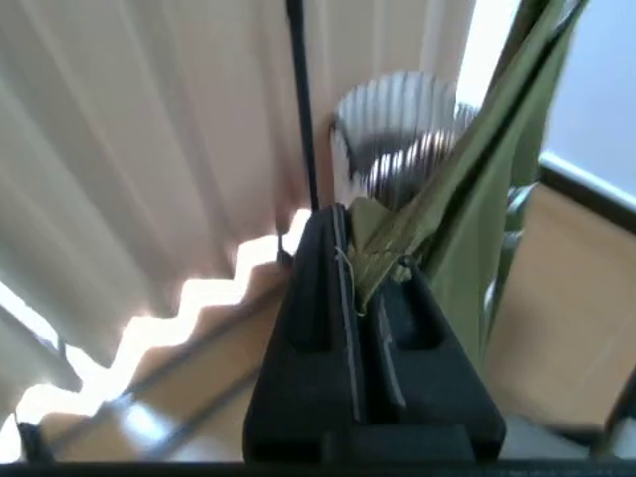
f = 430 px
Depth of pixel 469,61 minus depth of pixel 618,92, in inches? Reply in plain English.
Roughly 9.8in farther from the camera.
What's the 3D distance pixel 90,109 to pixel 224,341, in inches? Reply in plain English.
Somewhere around 24.9in.
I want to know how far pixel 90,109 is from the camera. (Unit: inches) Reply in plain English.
I'd estimate 28.4in.
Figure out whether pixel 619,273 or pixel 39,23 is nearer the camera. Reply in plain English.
I'd say pixel 39,23.
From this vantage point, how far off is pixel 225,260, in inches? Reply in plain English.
44.9in.
